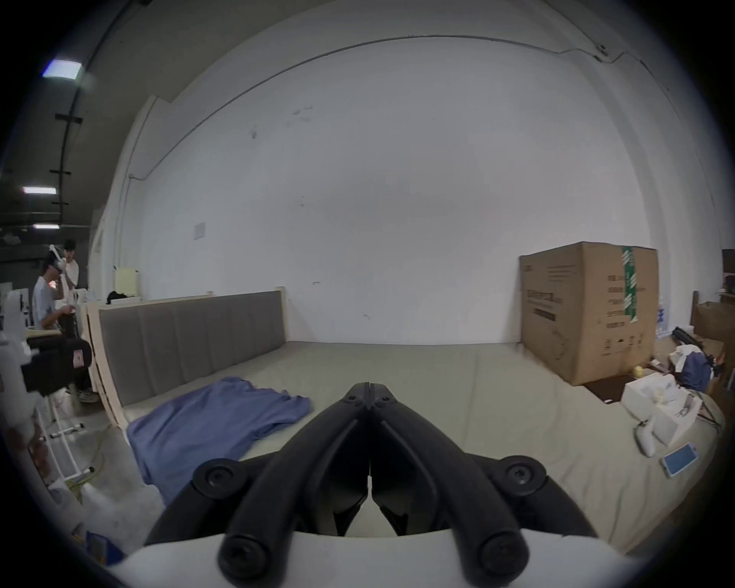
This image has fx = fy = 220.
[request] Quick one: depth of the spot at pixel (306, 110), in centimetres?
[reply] The spot at pixel (306, 110) sits about 133.6 cm away.
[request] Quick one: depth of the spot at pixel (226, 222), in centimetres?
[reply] The spot at pixel (226, 222) sits about 158.5 cm away.
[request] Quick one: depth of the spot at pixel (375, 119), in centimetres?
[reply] The spot at pixel (375, 119) sits about 121.1 cm away.
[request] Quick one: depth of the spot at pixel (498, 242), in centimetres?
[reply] The spot at pixel (498, 242) sits about 108.6 cm away.
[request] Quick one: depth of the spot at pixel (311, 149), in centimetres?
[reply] The spot at pixel (311, 149) sits about 134.6 cm away.
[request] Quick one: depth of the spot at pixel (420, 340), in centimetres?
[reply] The spot at pixel (420, 340) sits about 124.4 cm away.
